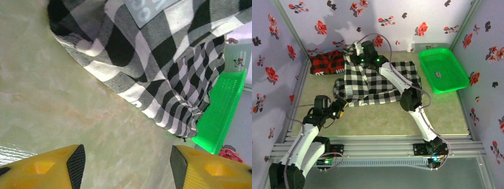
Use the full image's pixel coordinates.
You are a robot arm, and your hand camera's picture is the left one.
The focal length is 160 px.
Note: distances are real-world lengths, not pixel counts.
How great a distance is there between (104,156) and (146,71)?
0.476 ft

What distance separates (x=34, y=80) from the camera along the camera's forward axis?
140mm

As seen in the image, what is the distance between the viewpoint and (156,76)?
0.245 meters

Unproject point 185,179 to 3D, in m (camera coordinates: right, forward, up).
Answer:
(0.027, 0.072, -0.039)

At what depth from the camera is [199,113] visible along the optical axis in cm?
52.7

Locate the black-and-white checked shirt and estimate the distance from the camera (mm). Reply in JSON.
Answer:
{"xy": [158, 49], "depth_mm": 220}

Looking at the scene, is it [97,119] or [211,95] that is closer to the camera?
[97,119]

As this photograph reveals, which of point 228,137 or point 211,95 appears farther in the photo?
point 228,137

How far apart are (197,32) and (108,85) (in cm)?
16.4

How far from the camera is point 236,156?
72.2 cm

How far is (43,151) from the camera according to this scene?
0.544 feet

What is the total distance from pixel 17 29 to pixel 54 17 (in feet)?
0.099

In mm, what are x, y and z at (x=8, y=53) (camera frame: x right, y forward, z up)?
(-91, 120, 32)

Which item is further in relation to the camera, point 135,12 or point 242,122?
point 242,122

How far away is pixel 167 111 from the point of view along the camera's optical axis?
1.101 feet

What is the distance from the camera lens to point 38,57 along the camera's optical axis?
137 millimetres

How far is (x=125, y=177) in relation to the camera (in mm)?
318

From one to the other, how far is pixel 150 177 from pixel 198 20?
38.5 cm
